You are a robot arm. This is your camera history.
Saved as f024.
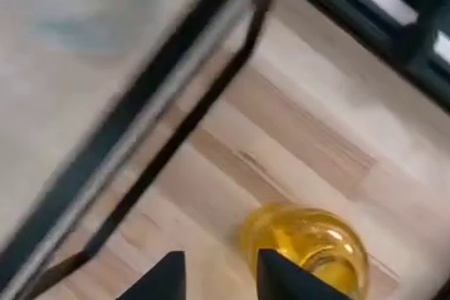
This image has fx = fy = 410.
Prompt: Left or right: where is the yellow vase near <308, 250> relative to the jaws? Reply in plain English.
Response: The answer is right.

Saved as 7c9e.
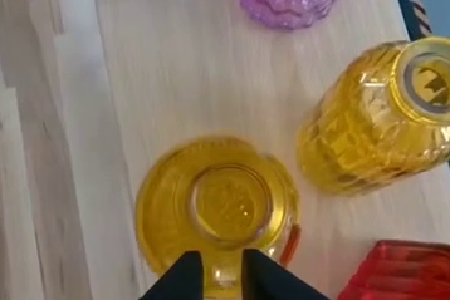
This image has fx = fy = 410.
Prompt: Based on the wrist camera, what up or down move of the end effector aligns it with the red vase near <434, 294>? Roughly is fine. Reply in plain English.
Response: About 0.04 metres down.

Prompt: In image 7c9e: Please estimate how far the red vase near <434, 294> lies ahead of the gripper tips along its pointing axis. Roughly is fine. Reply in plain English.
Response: Around 0.05 metres to go.

